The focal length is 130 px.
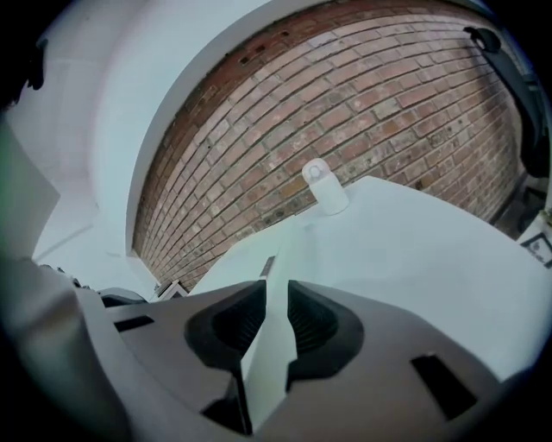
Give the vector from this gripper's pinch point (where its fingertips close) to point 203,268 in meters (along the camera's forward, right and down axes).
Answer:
(0.687, -0.492, 0.301)

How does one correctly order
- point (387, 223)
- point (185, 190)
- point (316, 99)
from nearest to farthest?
point (387, 223) → point (316, 99) → point (185, 190)

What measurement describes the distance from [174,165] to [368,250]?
81.6 cm

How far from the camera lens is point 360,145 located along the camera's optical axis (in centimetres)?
34.6

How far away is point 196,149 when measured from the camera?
19.04 inches

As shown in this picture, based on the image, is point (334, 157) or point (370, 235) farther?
point (334, 157)

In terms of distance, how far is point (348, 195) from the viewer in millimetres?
339

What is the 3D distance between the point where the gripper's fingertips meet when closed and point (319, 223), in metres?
0.236

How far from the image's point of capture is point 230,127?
419 mm

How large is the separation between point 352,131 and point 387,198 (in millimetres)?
272

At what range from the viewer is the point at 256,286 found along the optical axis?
3.71 inches

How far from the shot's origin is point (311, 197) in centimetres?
45.2

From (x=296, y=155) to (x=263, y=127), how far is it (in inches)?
6.03

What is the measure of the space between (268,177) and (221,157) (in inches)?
8.50

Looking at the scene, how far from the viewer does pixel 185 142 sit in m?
0.481

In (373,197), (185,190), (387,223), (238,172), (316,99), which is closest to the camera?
(387,223)

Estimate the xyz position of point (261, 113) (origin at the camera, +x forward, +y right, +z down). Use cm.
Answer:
(37.8, -5.1, -35.9)

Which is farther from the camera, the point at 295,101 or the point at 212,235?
the point at 212,235

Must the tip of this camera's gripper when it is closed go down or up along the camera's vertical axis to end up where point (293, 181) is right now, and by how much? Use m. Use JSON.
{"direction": "up", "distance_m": 0.179}

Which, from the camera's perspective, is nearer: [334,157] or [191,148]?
[334,157]

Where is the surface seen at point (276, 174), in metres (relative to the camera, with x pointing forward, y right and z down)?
(0.452, -0.001, -0.152)

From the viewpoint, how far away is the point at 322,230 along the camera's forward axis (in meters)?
0.277

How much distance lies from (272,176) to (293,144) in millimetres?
132

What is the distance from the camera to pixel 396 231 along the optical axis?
14.3 cm

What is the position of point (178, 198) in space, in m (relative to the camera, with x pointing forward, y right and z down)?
(0.615, -0.543, -0.107)

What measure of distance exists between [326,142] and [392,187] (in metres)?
0.249

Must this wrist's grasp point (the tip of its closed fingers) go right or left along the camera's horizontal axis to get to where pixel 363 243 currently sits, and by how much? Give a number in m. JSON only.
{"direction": "right", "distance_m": 0.135}
